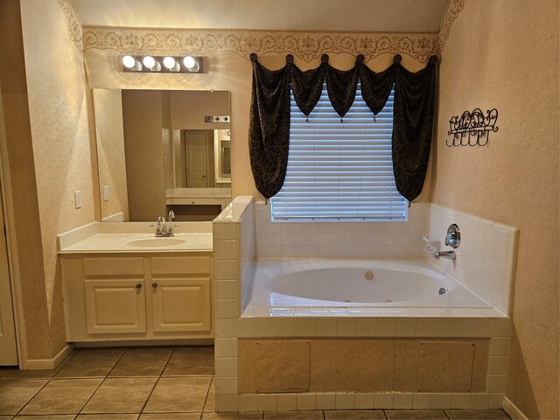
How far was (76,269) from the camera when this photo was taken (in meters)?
2.59

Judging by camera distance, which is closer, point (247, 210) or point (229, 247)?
point (229, 247)

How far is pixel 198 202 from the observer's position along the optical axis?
121 inches

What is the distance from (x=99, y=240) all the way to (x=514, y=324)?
2.82 meters

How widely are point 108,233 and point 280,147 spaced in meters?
1.59

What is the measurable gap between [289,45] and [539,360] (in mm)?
2582

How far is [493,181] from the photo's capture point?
7.04 ft

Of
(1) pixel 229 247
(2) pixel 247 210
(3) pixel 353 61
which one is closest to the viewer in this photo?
(1) pixel 229 247

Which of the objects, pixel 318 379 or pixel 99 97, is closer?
pixel 318 379

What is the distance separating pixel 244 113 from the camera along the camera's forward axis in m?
2.99

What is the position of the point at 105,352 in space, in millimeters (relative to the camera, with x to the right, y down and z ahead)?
(-1283, 1045, 2729)

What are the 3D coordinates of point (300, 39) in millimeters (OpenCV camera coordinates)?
(160, -1327, 2895)

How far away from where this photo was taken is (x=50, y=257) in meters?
2.45

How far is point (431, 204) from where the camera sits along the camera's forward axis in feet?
9.97

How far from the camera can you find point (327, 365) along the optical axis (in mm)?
2037

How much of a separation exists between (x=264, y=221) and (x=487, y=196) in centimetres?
164

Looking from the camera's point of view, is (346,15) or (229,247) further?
(346,15)

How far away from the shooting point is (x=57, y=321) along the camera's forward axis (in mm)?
2533

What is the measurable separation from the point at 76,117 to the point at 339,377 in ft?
8.39

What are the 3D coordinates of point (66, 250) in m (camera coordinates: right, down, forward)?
(-1.48, 0.28, 2.56)

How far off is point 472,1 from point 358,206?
5.30ft

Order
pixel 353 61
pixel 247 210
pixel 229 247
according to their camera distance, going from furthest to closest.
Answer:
1. pixel 353 61
2. pixel 247 210
3. pixel 229 247

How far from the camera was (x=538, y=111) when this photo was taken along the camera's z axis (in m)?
1.78
